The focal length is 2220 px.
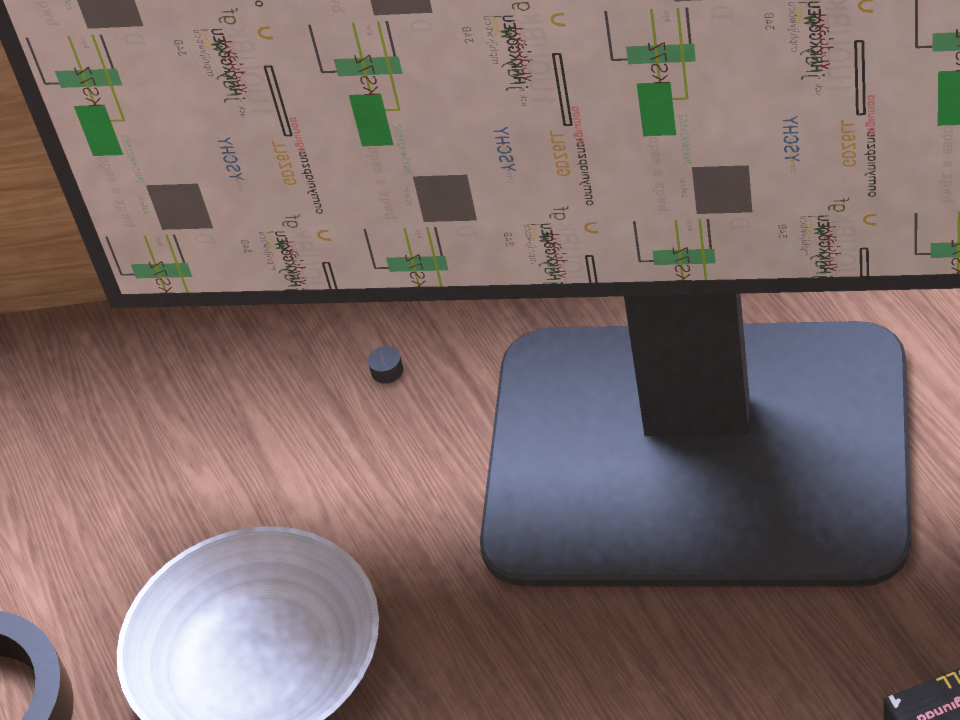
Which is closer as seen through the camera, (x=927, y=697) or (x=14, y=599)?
(x=927, y=697)

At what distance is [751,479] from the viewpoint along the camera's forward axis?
114.8 cm

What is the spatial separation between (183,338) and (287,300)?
19.6 centimetres

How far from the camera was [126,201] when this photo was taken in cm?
106.0

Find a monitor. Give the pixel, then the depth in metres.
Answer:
(556, 200), 1.030 metres

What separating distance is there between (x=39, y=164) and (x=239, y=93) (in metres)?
0.27

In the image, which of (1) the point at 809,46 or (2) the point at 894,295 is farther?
(2) the point at 894,295

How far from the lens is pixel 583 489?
116.0cm

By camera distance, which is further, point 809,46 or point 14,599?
point 14,599

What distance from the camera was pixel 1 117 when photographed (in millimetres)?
1201

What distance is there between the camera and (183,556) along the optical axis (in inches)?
45.34

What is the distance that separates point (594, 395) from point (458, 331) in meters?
0.10

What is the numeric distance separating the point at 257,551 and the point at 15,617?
0.421 ft

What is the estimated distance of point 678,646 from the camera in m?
1.10

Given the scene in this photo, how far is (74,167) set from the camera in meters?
1.05

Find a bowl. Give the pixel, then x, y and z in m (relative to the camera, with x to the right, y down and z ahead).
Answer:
(249,630), at (-0.119, 0.139, 1.141)

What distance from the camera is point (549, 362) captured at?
122.0 cm

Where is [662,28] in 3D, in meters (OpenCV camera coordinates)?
(0.078, -0.141, 0.943)

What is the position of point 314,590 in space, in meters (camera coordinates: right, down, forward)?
(-0.086, 0.119, 1.146)
